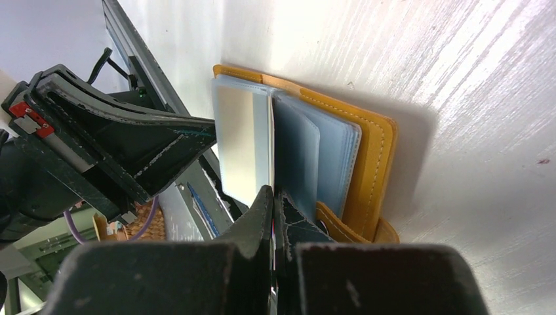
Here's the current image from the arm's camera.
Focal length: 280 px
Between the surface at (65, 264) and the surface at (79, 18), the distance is 70.1 centimeters.
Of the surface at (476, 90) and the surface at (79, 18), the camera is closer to the surface at (476, 90).
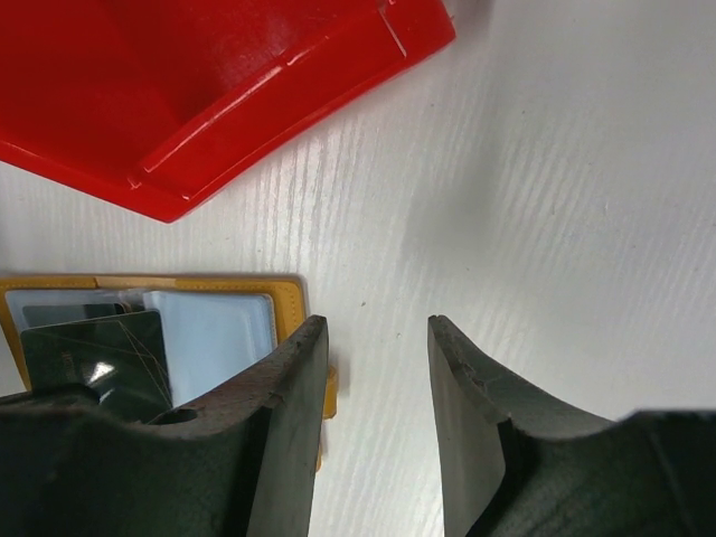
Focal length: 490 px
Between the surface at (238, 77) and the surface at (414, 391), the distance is 15.3 centimeters.
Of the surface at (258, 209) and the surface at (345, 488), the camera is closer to the surface at (258, 209).
